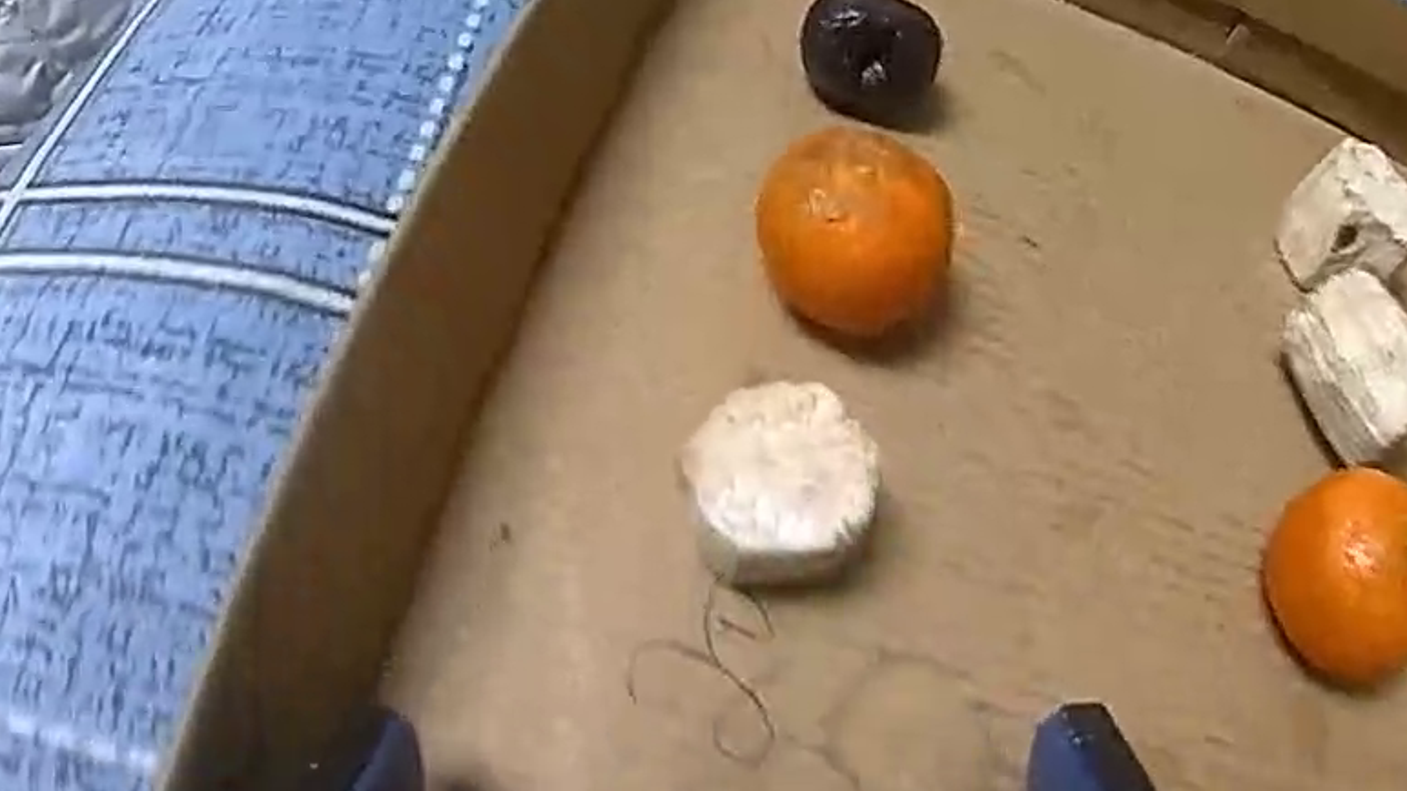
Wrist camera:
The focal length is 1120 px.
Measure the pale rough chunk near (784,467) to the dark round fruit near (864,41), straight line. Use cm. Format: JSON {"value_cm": 9}
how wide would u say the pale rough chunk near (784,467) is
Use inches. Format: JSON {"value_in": 1}
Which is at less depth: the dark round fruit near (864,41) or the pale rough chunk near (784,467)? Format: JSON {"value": "pale rough chunk"}
